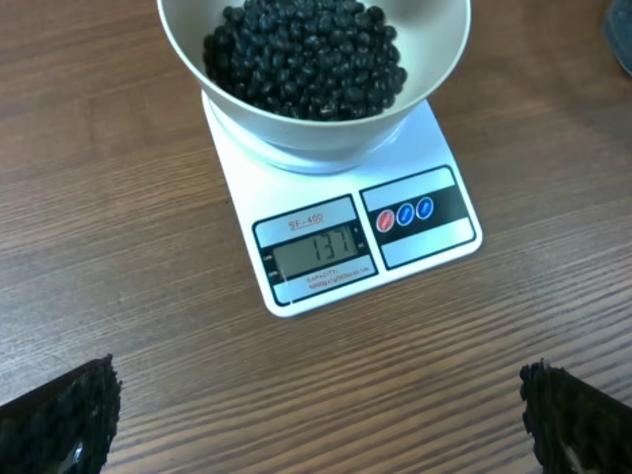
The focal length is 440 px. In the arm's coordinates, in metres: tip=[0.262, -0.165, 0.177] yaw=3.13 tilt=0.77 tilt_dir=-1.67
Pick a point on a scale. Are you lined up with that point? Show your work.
Scale: at (353, 222)
Where the gripper would land if lowered vertically: (302, 377)
Gap right in the image ~ 0.028 m
Gap up in the image ~ 0.096 m
Image right, in the arm's axes = (cos(yaw), sin(yaw)) = (cos(3.13), sin(3.13)) = (-1.000, 0.012)
Image up, in the arm's axes = (-sin(yaw), cos(yaw)) = (-0.012, -1.000)
Move = gap right * image right + gap up * image up = 0.028 * (-1.000, 0.012) + 0.096 * (-0.012, -1.000) = (-0.029, -0.096) m
Target = tip + move = (0.262, -0.165) + (-0.029, -0.096) = (0.233, -0.261) m
Length of the move = sqrt((-0.029)**2 + (-0.096)**2) = 0.100 m
Lined up (within 0.02 m)? 0.100 >= 0.02, so no
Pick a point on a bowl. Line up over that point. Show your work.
Bowl: at (428, 14)
Where the gripper would land if lowered vertically: (302, 377)
Gap right in the image ~ 0.069 m
Gap up in the image ~ 0.219 m
Image right, in the arm's axes = (cos(yaw), sin(yaw)) = (cos(3.13), sin(3.13)) = (-1.000, 0.012)
Image up, in the arm's axes = (-sin(yaw), cos(yaw)) = (-0.012, -1.000)
Move = gap right * image right + gap up * image up = 0.069 * (-1.000, 0.012) + 0.219 * (-0.012, -1.000) = (-0.072, -0.218) m
Target = tip + move = (0.262, -0.165) + (-0.072, -0.218) = (0.190, -0.383) m
Length of the move = sqrt((-0.072)**2 + (-0.218)**2) = 0.230 m
Lined up before moving (within 0.02 m)? 0.230 >= 0.02, so no
